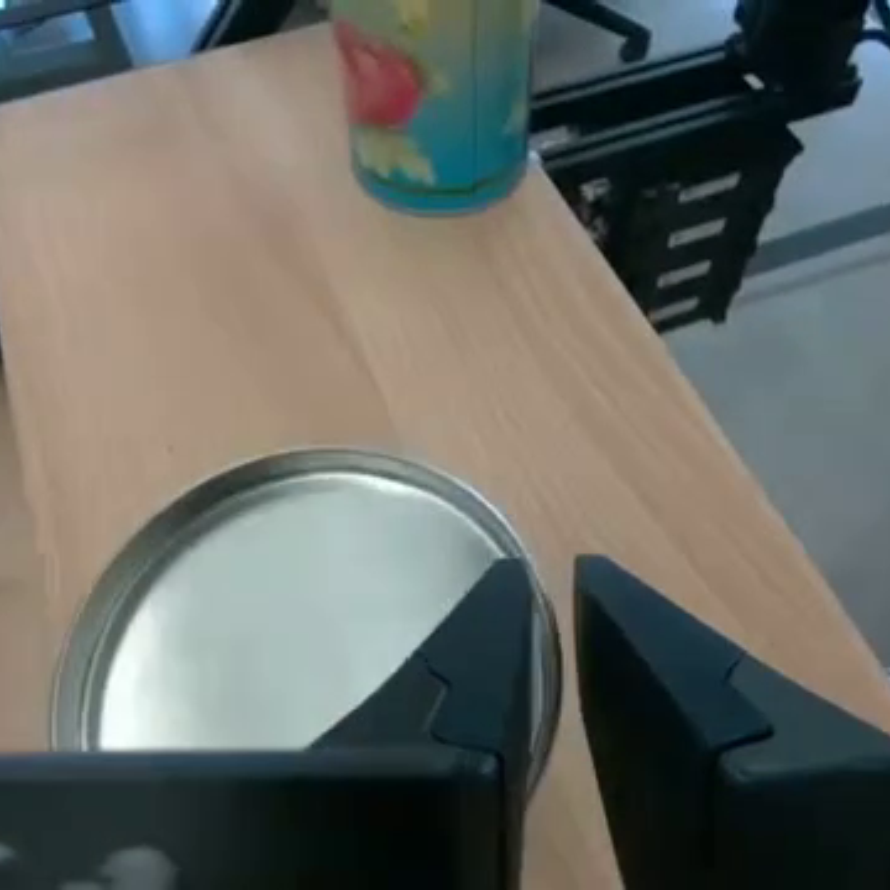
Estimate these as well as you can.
- How much does the wrist need to advance for the fingertips to be even with the can seen at (436, 53)?
1. 0.051m
2. 0.089m
3. 0.155m
- 3.
- Would you say the can seen at (436, 53) is left or right of the gripper?
1. left
2. right
- 1.
